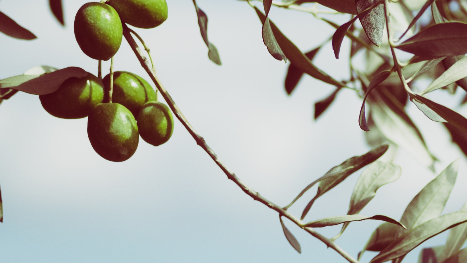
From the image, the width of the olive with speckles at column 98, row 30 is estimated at 2 centimetres.
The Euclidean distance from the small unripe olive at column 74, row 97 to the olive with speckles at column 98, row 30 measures 3 centimetres.
